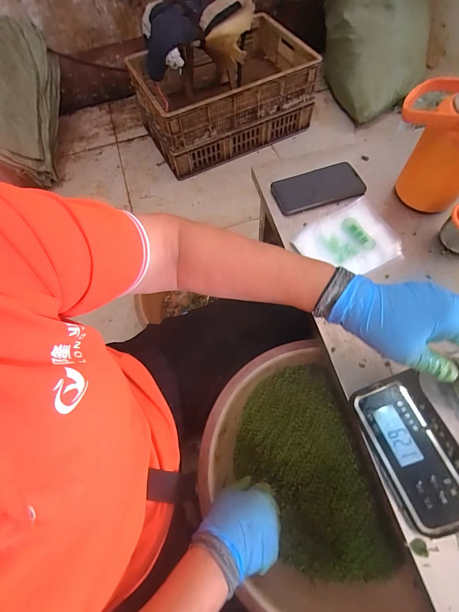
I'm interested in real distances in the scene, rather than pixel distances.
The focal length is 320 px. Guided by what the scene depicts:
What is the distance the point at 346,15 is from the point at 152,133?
3.108 feet

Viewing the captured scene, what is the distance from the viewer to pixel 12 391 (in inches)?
7.52

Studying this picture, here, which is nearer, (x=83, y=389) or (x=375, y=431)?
(x=83, y=389)

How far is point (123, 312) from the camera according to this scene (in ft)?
3.22

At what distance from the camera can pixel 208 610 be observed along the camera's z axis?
0.33m

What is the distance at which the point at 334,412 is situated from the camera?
0.51 metres

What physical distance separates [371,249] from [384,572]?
1.576ft

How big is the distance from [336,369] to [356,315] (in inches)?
6.04

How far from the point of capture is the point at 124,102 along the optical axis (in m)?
1.58

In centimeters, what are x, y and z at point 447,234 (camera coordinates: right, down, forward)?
(34.5, -11.7, 50.9)

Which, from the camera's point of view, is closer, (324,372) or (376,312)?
(376,312)

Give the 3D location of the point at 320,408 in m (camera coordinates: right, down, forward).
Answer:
(0.145, 0.160, 0.523)

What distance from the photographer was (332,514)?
50.8 cm

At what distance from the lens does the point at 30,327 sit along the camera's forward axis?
0.20 metres

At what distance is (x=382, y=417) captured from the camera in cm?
38.4

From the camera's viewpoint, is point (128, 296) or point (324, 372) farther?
point (128, 296)

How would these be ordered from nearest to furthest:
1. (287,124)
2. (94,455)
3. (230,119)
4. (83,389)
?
(83,389) → (94,455) → (230,119) → (287,124)

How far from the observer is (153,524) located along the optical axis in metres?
0.37

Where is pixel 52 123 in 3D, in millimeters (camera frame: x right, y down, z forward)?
(-751, -783, 1312)

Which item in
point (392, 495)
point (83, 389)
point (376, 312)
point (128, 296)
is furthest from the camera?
point (128, 296)

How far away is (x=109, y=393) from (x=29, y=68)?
158.9cm

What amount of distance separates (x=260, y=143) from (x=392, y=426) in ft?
4.09

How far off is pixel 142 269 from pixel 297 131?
1.34 meters
